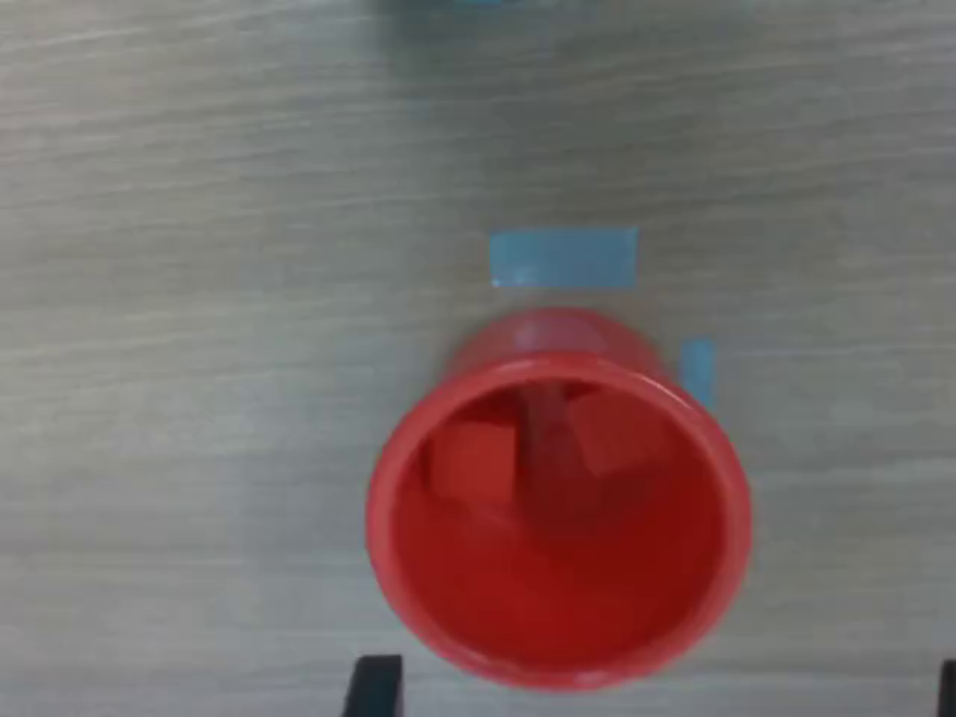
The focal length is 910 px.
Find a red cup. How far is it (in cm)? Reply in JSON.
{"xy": [559, 507], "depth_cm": 29.8}
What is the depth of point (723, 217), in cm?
26.8
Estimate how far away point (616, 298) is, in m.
0.279
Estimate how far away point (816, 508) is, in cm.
30.0
